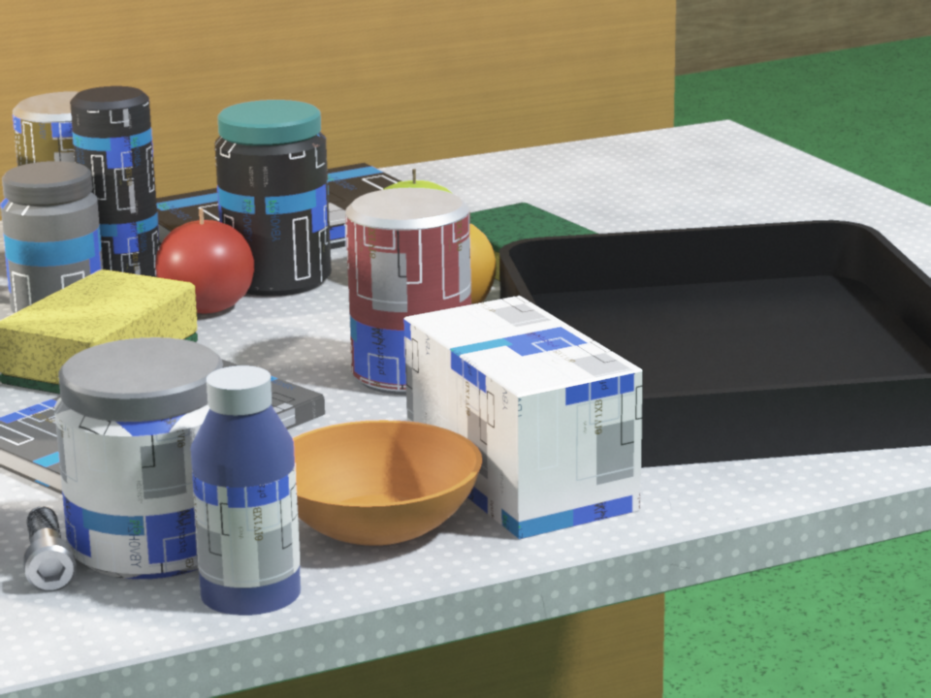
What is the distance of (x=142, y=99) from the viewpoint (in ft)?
4.714

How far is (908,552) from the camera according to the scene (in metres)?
3.055

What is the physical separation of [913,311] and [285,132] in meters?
0.425

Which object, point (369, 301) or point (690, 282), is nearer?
point (369, 301)

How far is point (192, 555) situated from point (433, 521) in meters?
0.121

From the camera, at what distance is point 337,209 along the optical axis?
1.584 metres

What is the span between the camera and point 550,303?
1.424m

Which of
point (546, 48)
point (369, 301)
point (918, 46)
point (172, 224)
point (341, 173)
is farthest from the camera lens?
point (918, 46)

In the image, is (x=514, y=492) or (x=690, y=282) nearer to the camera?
(x=514, y=492)

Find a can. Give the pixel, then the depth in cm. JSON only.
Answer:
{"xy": [401, 273], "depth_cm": 125.3}

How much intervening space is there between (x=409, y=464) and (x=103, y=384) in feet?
0.616

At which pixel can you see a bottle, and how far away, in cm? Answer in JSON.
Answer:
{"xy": [244, 497], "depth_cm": 100.2}

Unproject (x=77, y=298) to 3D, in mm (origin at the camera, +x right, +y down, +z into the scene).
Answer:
(-243, -32, 1340)

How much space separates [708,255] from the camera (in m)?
1.452

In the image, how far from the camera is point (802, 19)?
19.467 feet

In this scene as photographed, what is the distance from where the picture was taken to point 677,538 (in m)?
1.096

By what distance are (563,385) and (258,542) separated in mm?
178

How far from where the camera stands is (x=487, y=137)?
191.6 cm

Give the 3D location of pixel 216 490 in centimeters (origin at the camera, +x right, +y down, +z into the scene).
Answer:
(-11.7, 6.6, 100.3)
